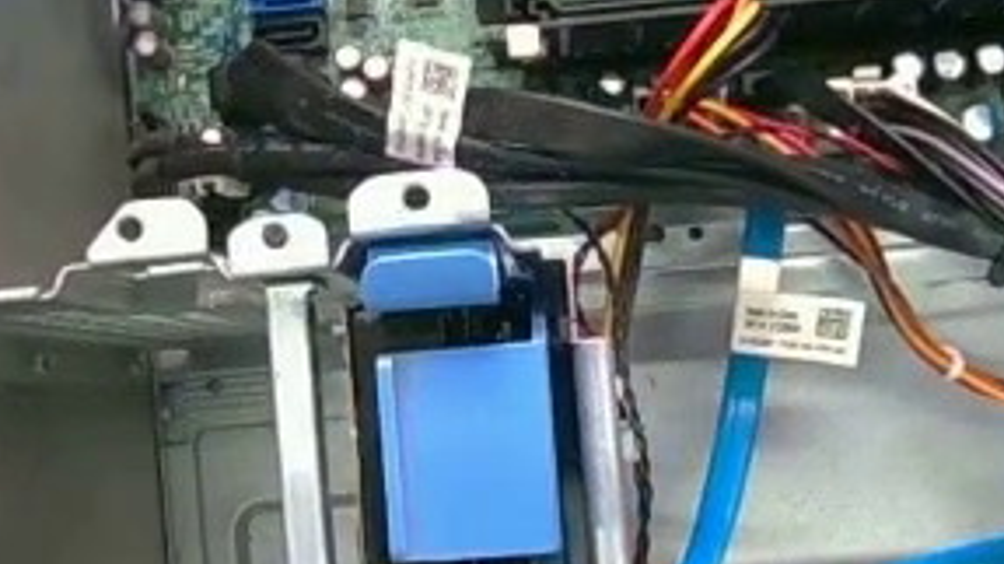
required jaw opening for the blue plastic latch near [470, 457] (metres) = 0.02
